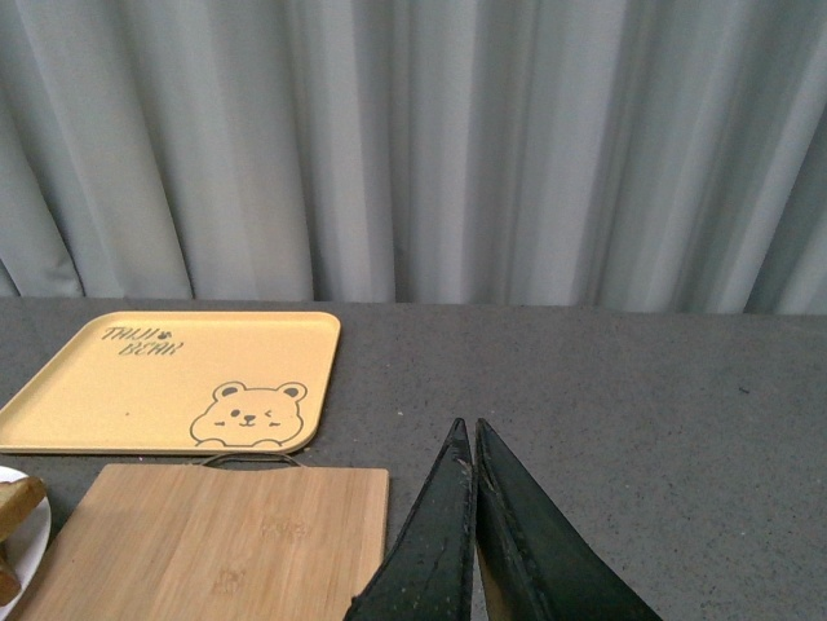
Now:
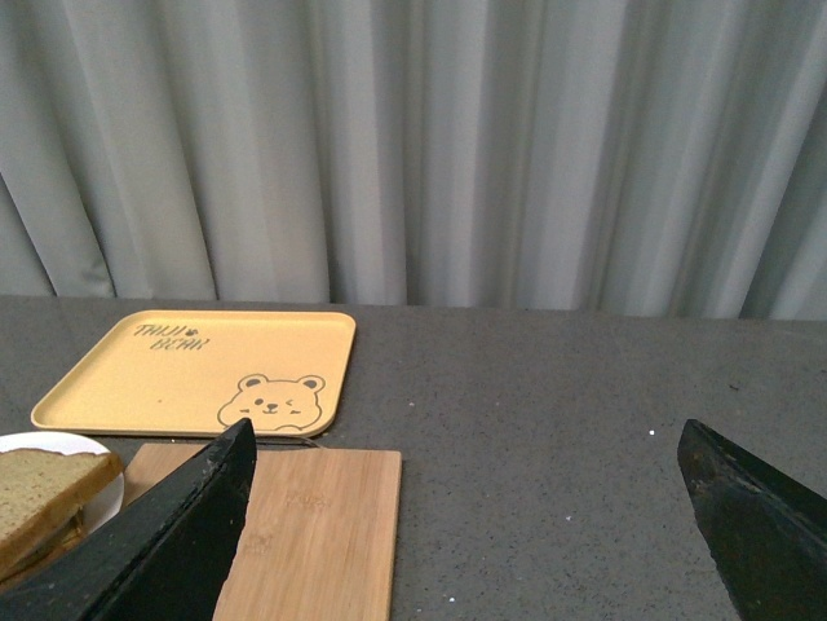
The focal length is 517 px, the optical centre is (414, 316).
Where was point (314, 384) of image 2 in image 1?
[295, 393]
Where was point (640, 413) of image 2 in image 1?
[645, 420]
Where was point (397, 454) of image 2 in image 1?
[384, 472]
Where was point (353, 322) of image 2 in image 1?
[337, 323]
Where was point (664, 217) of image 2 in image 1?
[668, 208]
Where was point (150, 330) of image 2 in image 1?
[120, 333]
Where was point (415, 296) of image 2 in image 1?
[404, 292]
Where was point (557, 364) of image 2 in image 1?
[556, 366]
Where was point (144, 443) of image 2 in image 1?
[108, 462]
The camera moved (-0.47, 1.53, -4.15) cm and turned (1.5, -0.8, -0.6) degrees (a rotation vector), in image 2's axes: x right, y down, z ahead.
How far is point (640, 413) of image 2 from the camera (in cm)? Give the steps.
Same point in image 1: (645, 420)
Lens distortion: small
Without the rotation = (645, 420) rotated by (-1.5, 0.8, 0.6) degrees = (654, 437)
Shift in y = 437 - 413 = 24 px
Pixels from centre = 437 - 316 = 121 px
Depth = (focal length · move down - pixels from centre · move ahead) / shift = (517 · 1.53 - 121 · (-4.15)) / 24 = (791.01 - (-502.15)) / 24 = 1293.16 / 24 = 53.9 cm
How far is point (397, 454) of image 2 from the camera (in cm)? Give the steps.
Same point in image 1: (384, 472)
Lens distortion: small
Without the rotation = (384, 472) rotated by (-1.5, 0.8, 0.6) degrees = (389, 486)
Shift in y = 486 - 454 = 32 px
Pixels from centre = 486 - 316 = 170 px
Depth = (focal length · move down - pixels from centre · move ahead) / shift = (517 · 1.53 - 170 · (-4.15)) / 32 = (791.01 - (-705.5)) / 32 = 1496.51 / 32 = 46.8 cm
